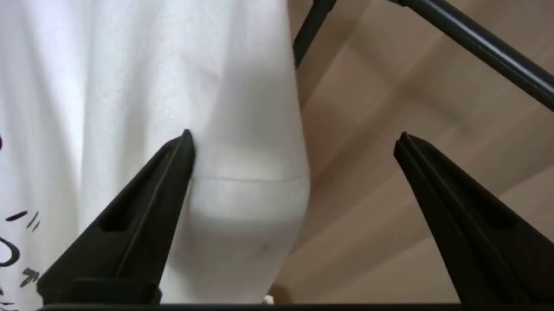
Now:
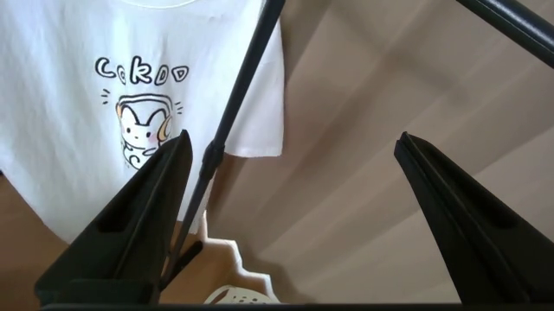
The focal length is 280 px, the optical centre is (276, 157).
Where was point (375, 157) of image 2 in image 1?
[386, 182]
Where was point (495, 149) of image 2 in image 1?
[504, 179]
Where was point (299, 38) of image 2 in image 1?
[315, 68]
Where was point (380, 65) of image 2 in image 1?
[392, 96]
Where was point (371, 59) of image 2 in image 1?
[384, 90]
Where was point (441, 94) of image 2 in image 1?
[450, 125]
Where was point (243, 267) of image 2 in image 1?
hidden
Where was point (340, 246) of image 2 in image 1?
[349, 269]
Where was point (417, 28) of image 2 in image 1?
[428, 63]
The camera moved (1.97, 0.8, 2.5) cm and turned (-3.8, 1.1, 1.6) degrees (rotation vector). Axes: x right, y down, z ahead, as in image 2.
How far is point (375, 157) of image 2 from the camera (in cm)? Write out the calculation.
In image 1: (386, 182)
Lens distortion: small
Corrected for the turn = (386, 182) rotated by (3.8, -1.1, -1.6) degrees = (380, 160)
Parallax in x = 380 - 375 = 5 px, too small to triangulate
Depth by eye ~ 60.7 cm
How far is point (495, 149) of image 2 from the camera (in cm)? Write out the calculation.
In image 1: (504, 179)
Lens distortion: small
Corrected for the turn = (504, 179) rotated by (3.8, -1.1, -1.6) degrees = (495, 154)
Parallax in y = 154 - 149 = 5 px, too small to triangulate
Depth by eye ~ 45.2 cm
